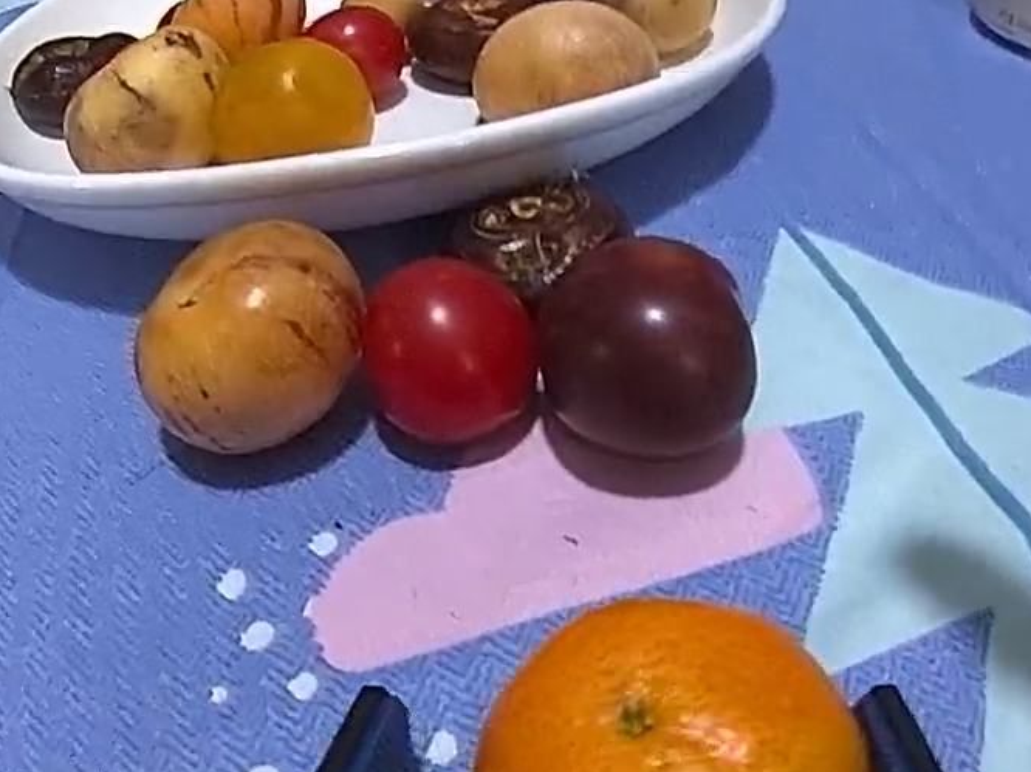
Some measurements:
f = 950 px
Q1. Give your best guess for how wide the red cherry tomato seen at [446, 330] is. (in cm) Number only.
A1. 3.0

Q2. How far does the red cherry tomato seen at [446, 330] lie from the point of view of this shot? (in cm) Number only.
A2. 15.9

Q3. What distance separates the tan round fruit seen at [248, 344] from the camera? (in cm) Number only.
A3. 14.7

